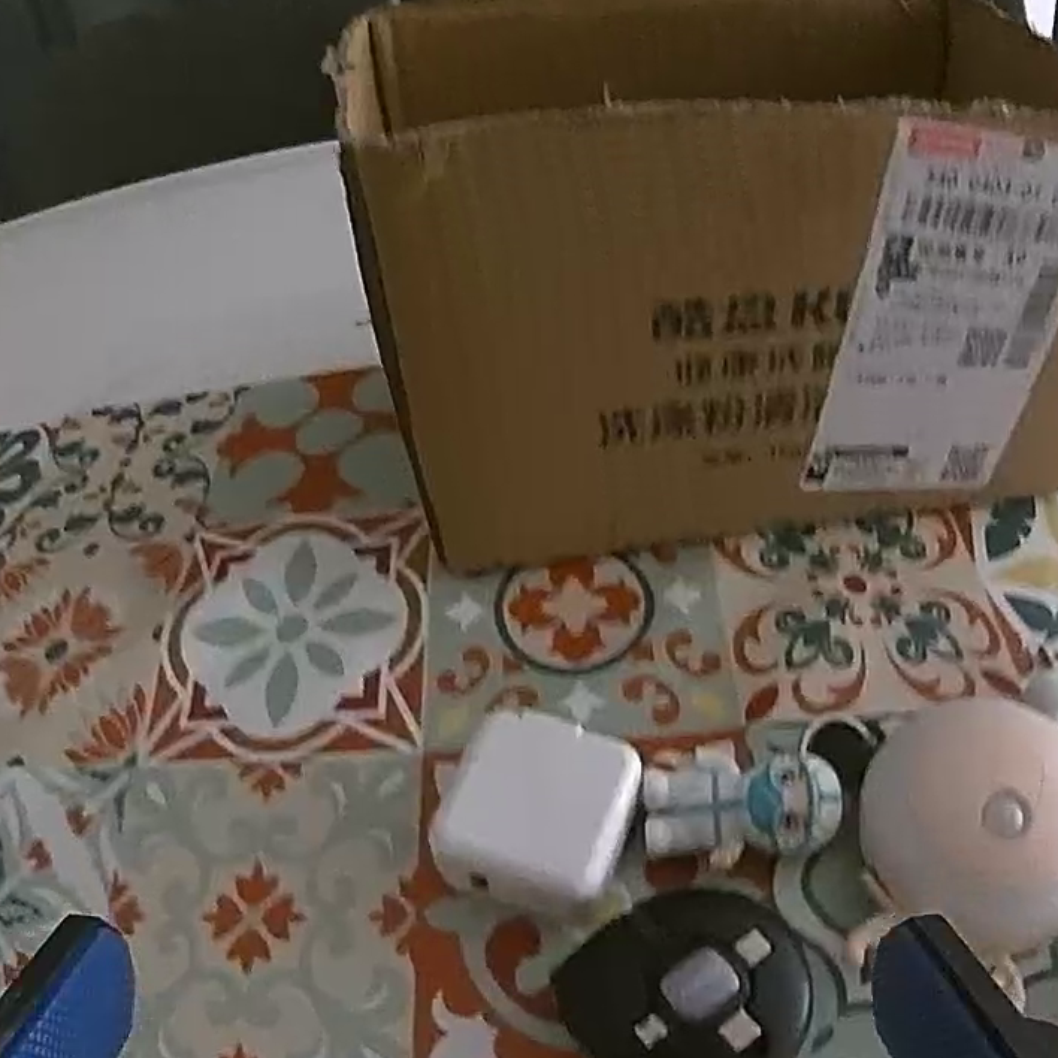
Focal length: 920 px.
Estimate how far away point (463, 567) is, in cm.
29.6
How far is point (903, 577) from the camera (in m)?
0.283
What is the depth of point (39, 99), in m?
0.573
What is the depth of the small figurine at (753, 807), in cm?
23.6
